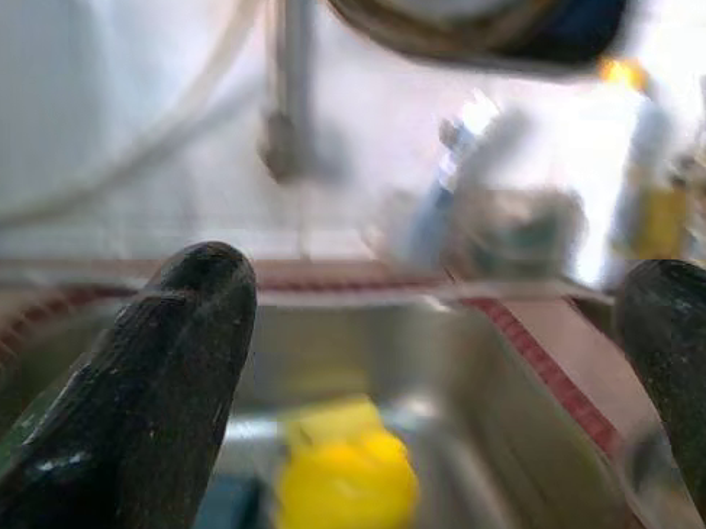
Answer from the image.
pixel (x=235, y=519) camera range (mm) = 419
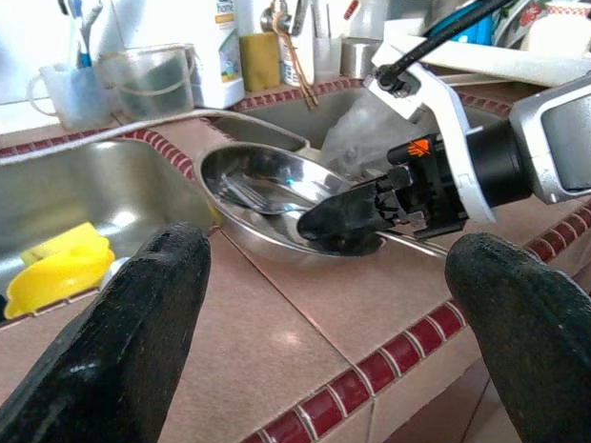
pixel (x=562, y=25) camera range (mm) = 536
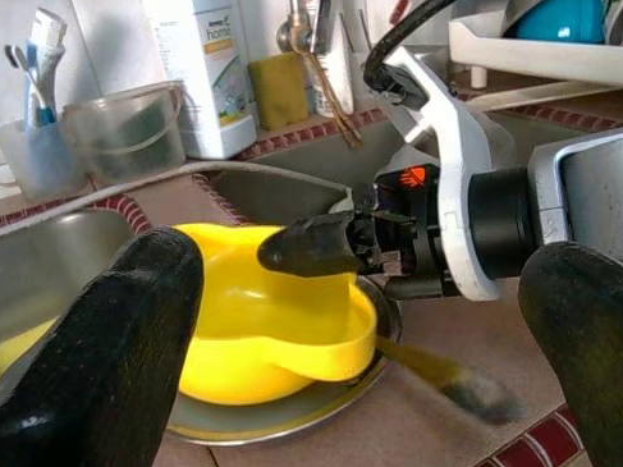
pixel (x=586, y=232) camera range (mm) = 181
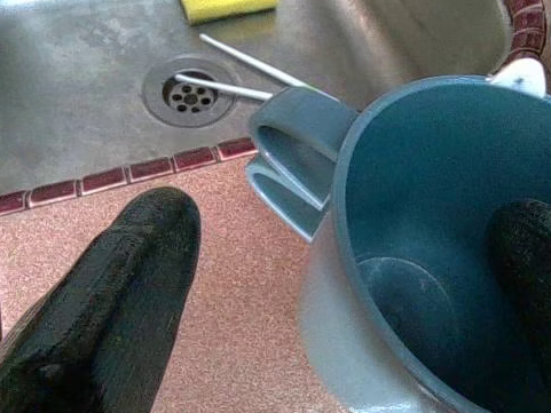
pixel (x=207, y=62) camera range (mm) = 437
